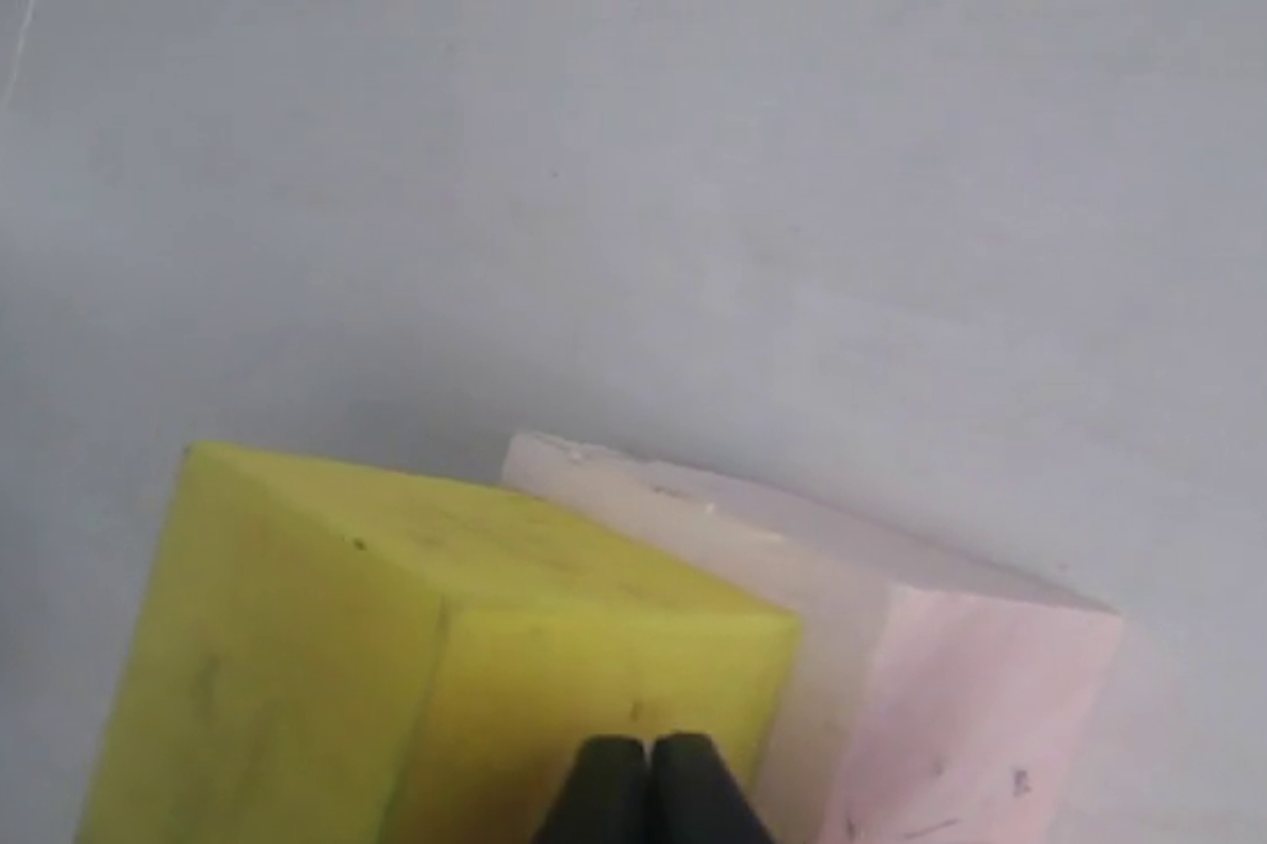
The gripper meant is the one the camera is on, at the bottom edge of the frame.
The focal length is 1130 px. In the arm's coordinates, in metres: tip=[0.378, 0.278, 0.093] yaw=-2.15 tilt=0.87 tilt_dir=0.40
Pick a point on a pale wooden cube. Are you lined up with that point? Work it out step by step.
Pale wooden cube: pixel (946, 677)
Where the gripper would land, going straight down: (863, 783)
Gap right in the image ~ 0.006 m
Gap up in the image ~ 0.013 m
Image right, in the arm's axes = (cos(yaw), sin(yaw)) = (cos(-2.15), sin(-2.15)) = (-0.547, -0.837)
Image up, in the arm's axes = (-sin(yaw), cos(yaw)) = (0.837, -0.547)
Move = gap right * image right + gap up * image up = 0.006 * (-0.547, -0.837) + 0.013 * (0.837, -0.547) = (0.008, -0.012) m
New position = tip + move = (0.378, 0.278) + (0.008, -0.012) = (0.386, 0.266) m
Length of the move = sqrt(0.008**2 + (-0.012)**2) = 0.014 m
Lined up (within 0.02 m)? 0.014 < 0.02, so yes
